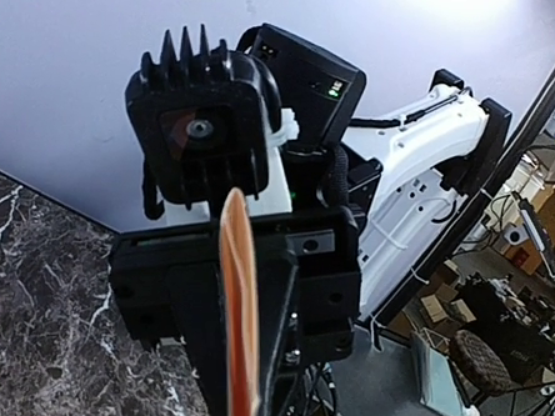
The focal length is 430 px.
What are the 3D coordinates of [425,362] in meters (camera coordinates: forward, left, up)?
(0.790, -0.302, -0.306)

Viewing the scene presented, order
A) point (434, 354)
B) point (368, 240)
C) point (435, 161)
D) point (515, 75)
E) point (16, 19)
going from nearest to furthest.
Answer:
point (435, 161)
point (368, 240)
point (16, 19)
point (515, 75)
point (434, 354)

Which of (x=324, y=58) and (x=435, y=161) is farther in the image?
(x=435, y=161)

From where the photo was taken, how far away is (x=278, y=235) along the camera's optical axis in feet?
0.57

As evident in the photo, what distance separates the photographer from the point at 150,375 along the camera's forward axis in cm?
44.2

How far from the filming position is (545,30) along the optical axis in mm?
625

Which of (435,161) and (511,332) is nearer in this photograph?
(435,161)

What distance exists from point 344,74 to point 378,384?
62.3 cm

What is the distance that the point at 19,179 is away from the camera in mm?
641

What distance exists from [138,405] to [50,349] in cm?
10.9

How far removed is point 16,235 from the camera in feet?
1.59

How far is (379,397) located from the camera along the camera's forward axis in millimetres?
658

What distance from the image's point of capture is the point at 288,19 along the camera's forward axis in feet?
1.93

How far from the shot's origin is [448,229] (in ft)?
2.51

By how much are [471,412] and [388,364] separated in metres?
0.21

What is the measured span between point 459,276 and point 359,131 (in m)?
3.84

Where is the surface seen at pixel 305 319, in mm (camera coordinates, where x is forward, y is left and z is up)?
(186, -13, -49)

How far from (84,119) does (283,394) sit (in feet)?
1.94

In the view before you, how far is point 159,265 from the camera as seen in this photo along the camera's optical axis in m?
0.15

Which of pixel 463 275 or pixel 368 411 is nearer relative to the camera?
pixel 368 411

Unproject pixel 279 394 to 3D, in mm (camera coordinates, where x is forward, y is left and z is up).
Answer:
(156, -2, -72)

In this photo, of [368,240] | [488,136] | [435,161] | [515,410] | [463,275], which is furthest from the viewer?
[463,275]

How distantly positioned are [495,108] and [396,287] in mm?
495
